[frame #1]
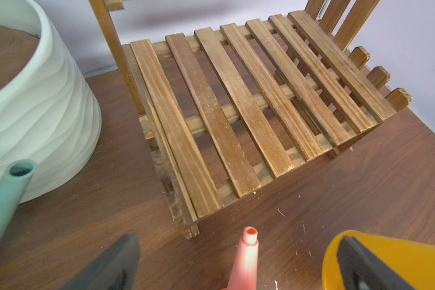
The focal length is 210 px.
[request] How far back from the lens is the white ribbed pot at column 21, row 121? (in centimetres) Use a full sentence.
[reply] The camera sees the white ribbed pot at column 21, row 121 at a depth of 19.1 centimetres.
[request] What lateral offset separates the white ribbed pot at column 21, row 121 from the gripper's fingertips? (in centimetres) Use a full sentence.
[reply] Seen from the wrist camera, the white ribbed pot at column 21, row 121 is offset from the fingertips by 19.9 centimetres to the left.
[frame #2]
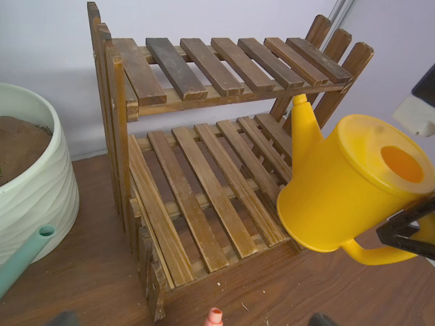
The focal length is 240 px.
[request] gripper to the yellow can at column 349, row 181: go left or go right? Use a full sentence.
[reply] To bring the tool in line with the yellow can at column 349, row 181, nudge it right.
